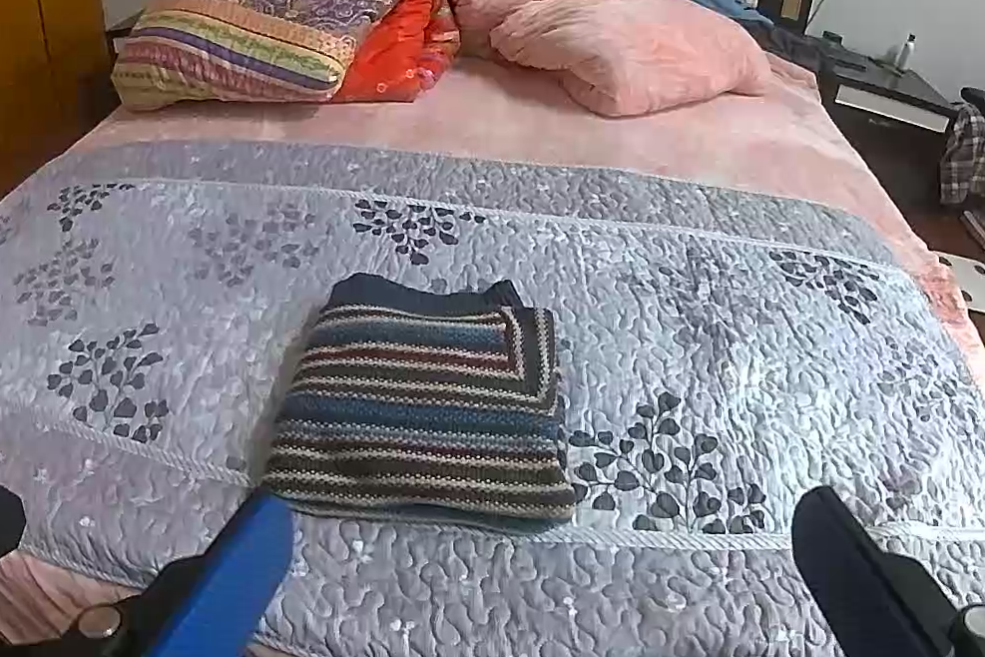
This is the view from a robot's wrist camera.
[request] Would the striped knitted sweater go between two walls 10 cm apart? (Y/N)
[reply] N
